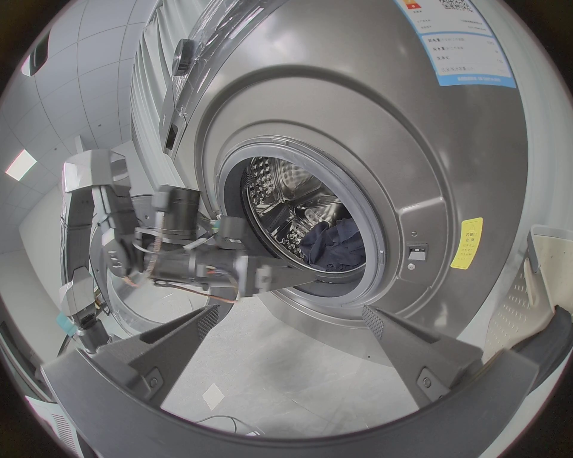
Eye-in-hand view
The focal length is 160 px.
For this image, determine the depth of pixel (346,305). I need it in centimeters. 24.6 cm.
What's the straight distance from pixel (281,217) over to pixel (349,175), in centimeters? 43.6 cm.
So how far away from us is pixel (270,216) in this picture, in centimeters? 52.7 cm.
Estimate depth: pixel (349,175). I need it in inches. 5.2 in.
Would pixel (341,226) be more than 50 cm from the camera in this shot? No.
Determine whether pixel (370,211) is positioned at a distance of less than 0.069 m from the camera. No.
